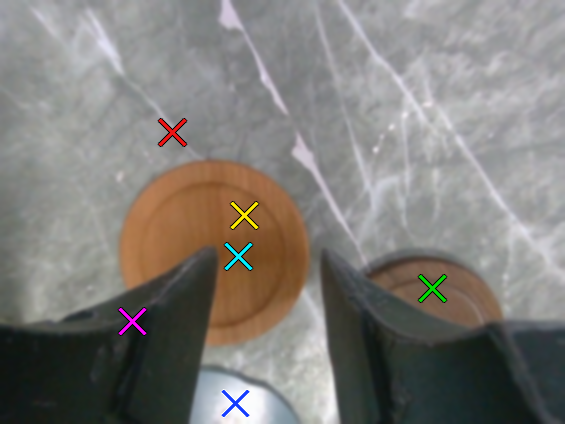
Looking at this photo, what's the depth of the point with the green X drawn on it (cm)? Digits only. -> 17.1
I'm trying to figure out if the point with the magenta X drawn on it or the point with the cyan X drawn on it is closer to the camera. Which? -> point with the magenta X drawn on it
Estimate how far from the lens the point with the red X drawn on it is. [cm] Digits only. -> 16.5
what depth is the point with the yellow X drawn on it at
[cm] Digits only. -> 16.4
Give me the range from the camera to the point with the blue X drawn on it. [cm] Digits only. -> 17.9
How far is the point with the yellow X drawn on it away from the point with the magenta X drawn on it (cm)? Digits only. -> 9.7
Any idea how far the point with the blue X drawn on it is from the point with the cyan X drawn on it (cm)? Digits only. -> 7.9
